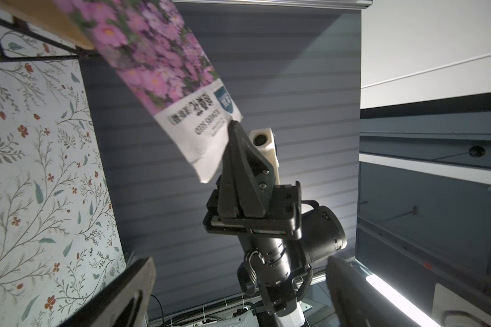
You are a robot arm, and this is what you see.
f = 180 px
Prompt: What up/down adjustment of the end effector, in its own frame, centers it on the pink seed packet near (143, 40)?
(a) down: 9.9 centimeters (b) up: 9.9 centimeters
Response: b

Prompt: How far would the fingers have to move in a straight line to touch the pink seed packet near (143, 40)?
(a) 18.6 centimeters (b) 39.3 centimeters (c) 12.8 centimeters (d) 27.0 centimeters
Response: c

